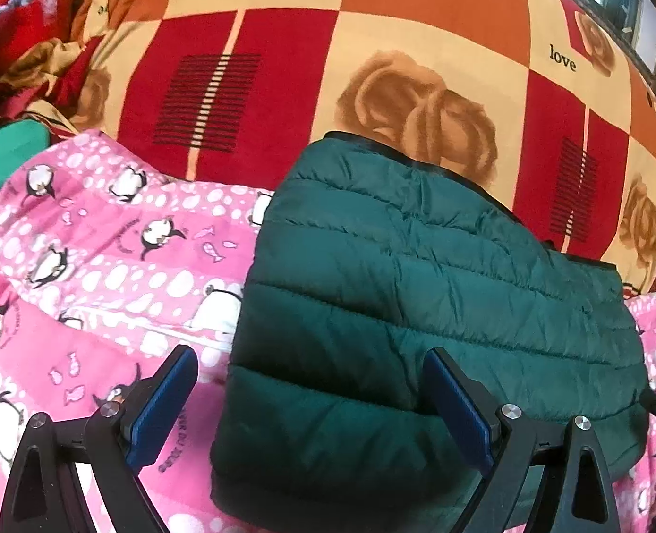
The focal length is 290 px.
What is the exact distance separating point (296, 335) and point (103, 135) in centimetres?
36.5

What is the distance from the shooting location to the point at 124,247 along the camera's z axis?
214 millimetres

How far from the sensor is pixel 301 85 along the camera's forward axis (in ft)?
0.955

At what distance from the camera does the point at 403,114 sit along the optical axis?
0.291 meters

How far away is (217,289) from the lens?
19.6 cm

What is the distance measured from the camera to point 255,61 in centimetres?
28.8

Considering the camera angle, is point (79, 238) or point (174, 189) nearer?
point (79, 238)

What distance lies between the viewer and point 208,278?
0.665 ft

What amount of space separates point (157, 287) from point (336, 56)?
30.9 centimetres

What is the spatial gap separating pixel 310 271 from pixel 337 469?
9.2 cm

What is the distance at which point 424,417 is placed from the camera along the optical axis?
0.111 metres

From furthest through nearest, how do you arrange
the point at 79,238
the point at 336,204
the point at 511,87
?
the point at 511,87 → the point at 79,238 → the point at 336,204

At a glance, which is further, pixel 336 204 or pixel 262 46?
pixel 262 46

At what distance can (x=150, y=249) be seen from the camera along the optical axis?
0.711 feet

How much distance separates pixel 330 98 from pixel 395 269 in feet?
0.791

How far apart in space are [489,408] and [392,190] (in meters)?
0.146

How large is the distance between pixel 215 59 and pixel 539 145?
1.435ft

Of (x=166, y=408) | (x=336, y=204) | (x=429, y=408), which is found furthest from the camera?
(x=336, y=204)

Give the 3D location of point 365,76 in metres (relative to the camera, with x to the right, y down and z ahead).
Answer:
(0.046, -0.218, 0.282)

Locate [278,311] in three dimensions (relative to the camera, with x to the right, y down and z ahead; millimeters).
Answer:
(-23, 20, 131)

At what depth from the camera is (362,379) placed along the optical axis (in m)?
0.120

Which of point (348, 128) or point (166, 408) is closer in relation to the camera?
point (166, 408)

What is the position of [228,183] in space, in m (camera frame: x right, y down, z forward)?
(-0.115, -0.097, 0.316)
